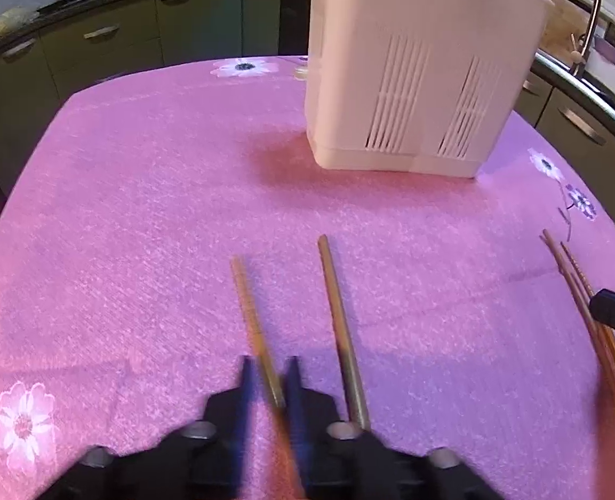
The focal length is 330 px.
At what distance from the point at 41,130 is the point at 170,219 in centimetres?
135.4

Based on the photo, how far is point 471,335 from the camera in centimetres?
14.6

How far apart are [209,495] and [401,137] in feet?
0.668

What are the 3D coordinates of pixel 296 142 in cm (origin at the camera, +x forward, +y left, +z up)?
(22.7, 0.7, 7.7)

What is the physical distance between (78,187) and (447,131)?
24.6 cm

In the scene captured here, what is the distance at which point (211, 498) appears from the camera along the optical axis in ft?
0.188

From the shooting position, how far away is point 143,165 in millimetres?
197

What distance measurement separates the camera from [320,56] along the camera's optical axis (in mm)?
162

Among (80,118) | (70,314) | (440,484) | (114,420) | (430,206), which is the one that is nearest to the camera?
(440,484)

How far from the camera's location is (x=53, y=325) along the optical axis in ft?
0.391

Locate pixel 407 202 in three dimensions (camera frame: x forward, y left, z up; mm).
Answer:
(200, -63, 30)

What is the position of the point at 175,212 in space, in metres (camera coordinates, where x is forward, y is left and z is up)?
(0.172, 0.073, 0.022)

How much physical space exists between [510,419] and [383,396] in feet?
0.231

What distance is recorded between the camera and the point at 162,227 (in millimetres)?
164

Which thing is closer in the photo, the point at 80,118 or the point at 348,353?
the point at 348,353

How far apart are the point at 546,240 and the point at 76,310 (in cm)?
30.8

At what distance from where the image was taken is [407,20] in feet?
0.429

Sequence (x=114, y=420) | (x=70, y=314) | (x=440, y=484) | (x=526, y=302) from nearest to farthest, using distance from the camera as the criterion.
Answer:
(x=440, y=484) < (x=114, y=420) < (x=70, y=314) < (x=526, y=302)

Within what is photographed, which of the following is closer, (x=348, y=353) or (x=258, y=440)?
(x=258, y=440)

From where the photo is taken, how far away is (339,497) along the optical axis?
0.060 metres

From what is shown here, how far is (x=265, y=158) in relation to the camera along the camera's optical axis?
211 mm

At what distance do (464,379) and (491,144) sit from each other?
0.164 m

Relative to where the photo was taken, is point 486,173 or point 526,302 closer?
point 526,302
